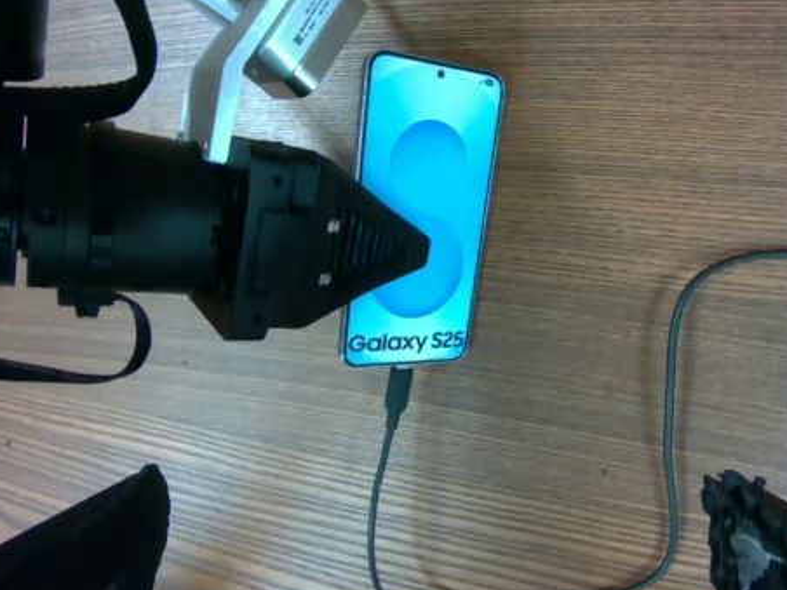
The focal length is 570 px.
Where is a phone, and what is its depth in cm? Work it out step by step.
Pixel: (432, 112)
Edge pixels: (405, 364), (437, 61)
Span in pixels = √((437 − 405)² + (364 − 61)²) = 305 px
Physical span ≈ 14.5 cm
Distance from the camera = focal length × physical span ÷ span in pixels = 570 × 14.5 ÷ 305 = 27.1 cm
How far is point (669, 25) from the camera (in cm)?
25.1
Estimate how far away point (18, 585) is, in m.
0.062
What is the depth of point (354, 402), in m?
0.336
